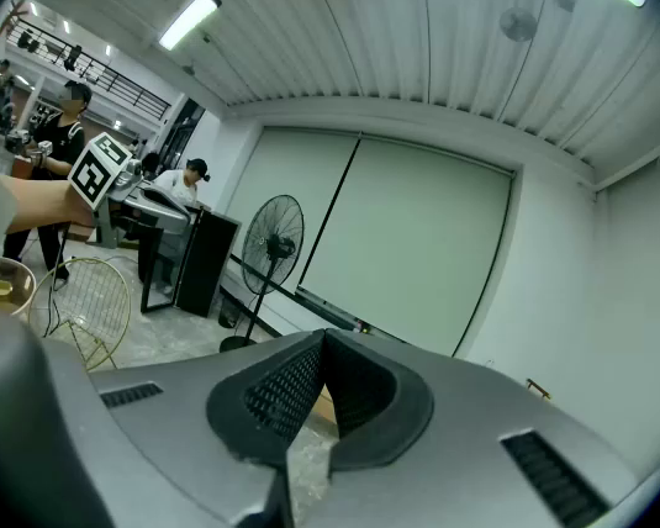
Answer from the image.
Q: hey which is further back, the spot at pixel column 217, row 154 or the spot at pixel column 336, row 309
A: spot at pixel column 217, row 154
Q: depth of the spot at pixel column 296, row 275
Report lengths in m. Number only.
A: 2.13
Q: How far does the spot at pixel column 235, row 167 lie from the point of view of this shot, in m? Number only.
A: 2.45
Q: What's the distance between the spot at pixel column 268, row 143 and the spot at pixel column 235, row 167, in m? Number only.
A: 0.63
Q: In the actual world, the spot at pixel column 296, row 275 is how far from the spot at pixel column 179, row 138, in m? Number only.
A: 6.34
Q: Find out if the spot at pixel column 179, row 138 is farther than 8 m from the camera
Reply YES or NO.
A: NO
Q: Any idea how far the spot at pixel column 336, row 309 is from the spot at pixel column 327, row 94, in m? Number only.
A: 2.60
